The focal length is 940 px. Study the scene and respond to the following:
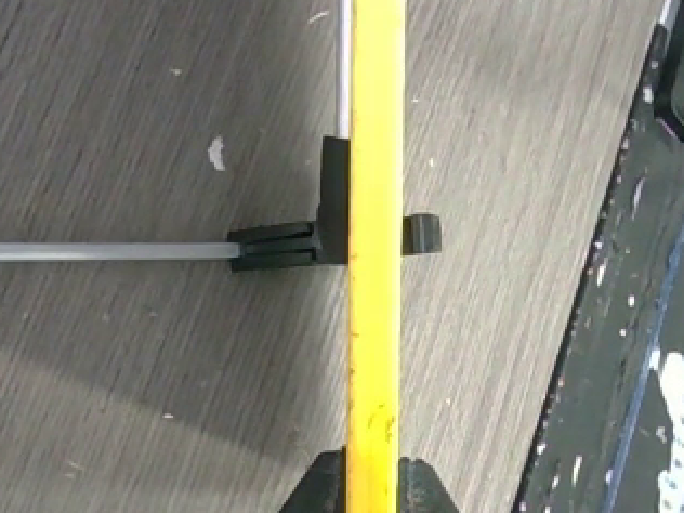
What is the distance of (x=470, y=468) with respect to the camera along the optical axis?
0.374 metres

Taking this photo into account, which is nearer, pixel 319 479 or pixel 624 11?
pixel 319 479

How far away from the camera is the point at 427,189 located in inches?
14.25

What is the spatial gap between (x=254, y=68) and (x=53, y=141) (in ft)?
0.244

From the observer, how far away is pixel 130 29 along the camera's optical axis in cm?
28.3

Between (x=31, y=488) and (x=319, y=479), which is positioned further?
(x=31, y=488)

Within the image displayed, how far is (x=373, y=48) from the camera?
106mm

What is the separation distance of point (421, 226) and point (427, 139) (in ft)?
0.221

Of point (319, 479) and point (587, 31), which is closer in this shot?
point (319, 479)

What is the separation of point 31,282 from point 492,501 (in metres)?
0.215

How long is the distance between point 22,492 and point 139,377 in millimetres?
47

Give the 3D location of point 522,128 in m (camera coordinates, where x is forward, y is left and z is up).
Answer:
(0.401, -0.077, 0.053)

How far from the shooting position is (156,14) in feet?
0.948

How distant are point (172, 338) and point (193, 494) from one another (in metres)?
0.050

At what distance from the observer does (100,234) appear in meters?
0.274

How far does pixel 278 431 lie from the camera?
31.2 cm

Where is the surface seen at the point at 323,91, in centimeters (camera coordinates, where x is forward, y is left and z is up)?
(33.0, 0.6, 5.6)

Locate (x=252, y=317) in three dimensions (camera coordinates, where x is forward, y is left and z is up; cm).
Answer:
(30.7, 2.9, -2.0)

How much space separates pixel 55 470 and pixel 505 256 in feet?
0.680

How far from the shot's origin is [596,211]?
435 millimetres

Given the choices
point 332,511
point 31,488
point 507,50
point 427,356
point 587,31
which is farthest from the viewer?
point 587,31

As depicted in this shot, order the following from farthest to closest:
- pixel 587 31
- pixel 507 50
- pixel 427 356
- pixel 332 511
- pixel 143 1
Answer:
pixel 587 31
pixel 507 50
pixel 427 356
pixel 143 1
pixel 332 511

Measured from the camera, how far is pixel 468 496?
372 mm
